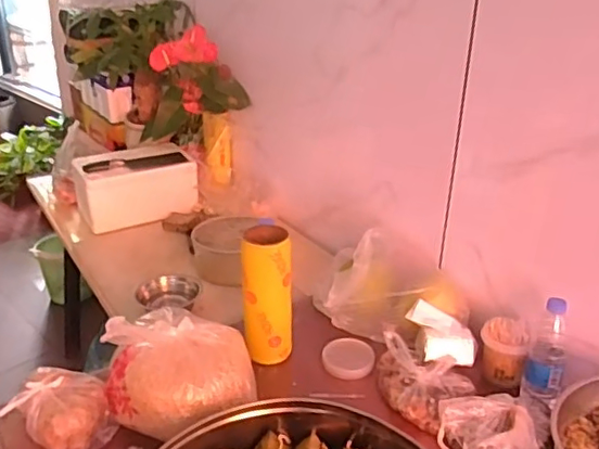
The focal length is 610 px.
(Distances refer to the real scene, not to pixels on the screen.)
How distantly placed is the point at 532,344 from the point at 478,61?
0.529 metres

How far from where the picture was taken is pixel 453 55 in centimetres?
117.4

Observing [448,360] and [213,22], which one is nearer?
[448,360]

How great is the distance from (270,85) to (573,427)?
47.63 inches

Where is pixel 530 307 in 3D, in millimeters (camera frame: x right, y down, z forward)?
(452, 163, 1192)

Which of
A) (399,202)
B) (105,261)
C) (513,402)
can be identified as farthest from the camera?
(105,261)

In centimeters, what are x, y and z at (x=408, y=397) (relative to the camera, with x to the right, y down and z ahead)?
(19.1, 30.3, 106.6)

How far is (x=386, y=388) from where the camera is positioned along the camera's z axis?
1.096 meters

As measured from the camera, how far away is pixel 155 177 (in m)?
1.835

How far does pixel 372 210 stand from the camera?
1496 millimetres

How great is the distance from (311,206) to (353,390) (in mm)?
675

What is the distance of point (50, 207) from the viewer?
1937 millimetres

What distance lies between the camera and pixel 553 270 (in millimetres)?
1151

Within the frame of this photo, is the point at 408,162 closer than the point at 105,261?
Yes

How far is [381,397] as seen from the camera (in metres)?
1.130

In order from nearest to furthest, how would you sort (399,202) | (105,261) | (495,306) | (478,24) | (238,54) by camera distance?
(478,24) < (495,306) < (399,202) < (105,261) < (238,54)

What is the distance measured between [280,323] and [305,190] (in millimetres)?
617

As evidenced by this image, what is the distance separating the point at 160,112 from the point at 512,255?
1181 millimetres

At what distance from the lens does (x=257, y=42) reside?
5.790 feet

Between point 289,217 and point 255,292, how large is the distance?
0.663 m

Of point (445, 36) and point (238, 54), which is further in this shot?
point (238, 54)

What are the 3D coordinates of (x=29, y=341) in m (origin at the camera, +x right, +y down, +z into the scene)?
(-1.124, 0.486, 2.536)

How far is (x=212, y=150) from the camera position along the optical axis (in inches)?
75.66
